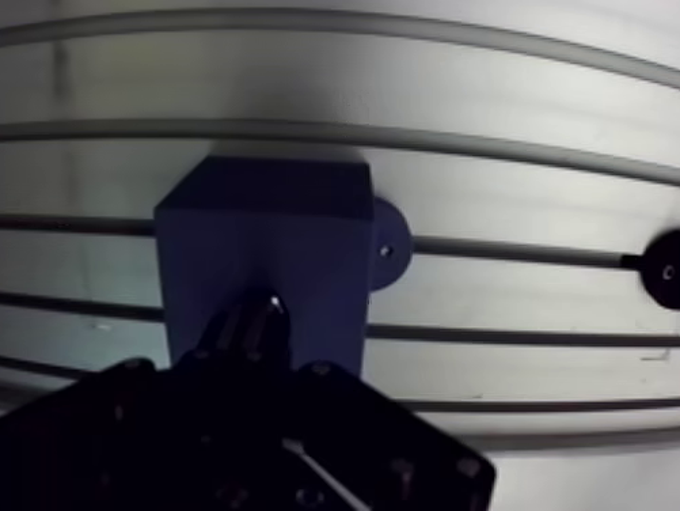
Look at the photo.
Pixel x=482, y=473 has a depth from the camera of 4 inches.
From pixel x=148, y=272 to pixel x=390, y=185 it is 5 inches.
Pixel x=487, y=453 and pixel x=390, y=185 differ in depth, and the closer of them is pixel x=390, y=185.
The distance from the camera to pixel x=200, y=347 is 6 inches.
